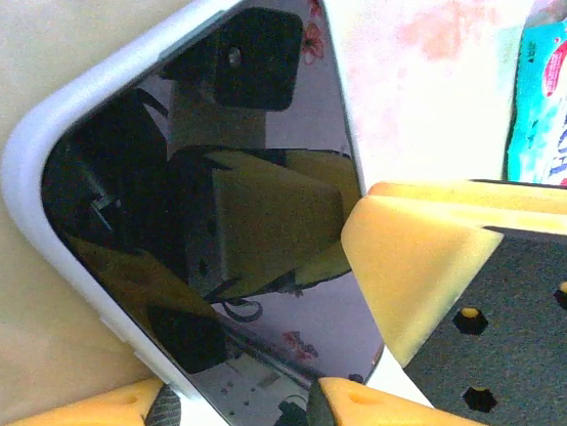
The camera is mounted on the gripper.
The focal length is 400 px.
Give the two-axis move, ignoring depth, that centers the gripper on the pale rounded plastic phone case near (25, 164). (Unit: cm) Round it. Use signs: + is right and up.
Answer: -3, +5
